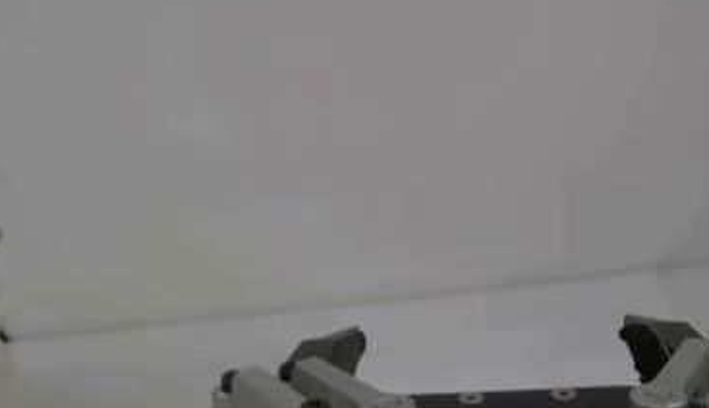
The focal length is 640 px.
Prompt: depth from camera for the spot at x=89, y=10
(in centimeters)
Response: 58.4 centimeters

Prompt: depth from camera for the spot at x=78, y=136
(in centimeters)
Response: 62.2 centimeters

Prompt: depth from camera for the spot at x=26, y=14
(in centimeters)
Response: 59.8 centimeters

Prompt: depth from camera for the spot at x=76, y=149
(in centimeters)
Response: 62.7 centimeters

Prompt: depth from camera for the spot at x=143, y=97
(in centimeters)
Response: 59.8 centimeters

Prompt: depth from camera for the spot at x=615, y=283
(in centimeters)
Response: 53.6 centimeters

